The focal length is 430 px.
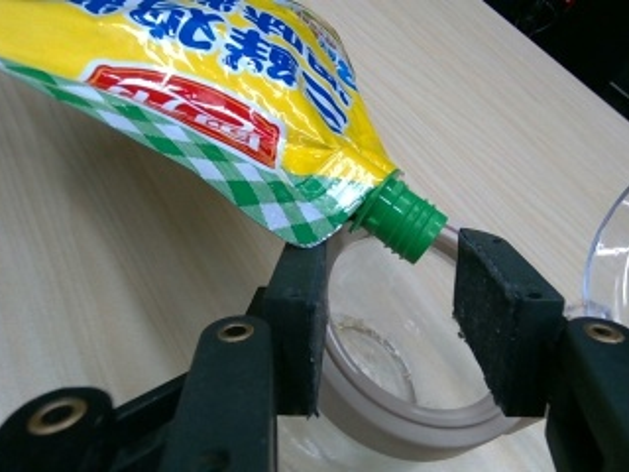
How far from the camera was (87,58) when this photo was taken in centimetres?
10.9

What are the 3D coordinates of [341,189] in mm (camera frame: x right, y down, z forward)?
(7, -12, 113)

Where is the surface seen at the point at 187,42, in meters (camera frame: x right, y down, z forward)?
(-0.033, -0.051, 0.115)

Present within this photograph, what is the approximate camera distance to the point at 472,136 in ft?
1.16

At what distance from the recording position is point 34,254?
20.8 cm

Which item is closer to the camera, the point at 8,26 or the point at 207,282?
the point at 8,26

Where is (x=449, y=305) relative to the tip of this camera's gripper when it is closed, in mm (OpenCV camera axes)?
(59, 34, 133)

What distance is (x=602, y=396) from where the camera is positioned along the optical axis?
0.05 meters

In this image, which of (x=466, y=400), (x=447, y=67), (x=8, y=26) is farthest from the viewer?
(x=447, y=67)

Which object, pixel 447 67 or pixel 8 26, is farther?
pixel 447 67

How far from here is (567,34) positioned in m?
1.62

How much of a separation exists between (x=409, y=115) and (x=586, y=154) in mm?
186

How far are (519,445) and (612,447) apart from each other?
18.7 cm

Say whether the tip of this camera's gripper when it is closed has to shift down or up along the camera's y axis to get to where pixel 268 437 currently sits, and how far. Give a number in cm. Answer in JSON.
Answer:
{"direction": "down", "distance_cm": 1.7}

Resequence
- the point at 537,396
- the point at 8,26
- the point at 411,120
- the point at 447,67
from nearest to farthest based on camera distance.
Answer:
the point at 537,396 < the point at 8,26 < the point at 411,120 < the point at 447,67

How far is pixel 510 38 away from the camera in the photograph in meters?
0.49

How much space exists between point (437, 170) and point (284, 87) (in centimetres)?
22.1

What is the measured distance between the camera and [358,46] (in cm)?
39.0

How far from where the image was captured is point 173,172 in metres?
0.26

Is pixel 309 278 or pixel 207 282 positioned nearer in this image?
pixel 309 278

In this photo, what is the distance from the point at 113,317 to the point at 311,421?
0.10 meters

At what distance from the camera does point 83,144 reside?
251mm

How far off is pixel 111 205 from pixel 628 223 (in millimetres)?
230

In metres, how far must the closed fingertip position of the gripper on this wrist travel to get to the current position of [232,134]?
0.05

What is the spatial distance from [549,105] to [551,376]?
43.6 centimetres

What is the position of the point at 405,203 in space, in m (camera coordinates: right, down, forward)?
(0.025, -0.009, 0.114)

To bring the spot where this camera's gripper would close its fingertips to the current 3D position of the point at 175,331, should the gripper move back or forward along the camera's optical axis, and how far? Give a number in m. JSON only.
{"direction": "forward", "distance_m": 0.090}
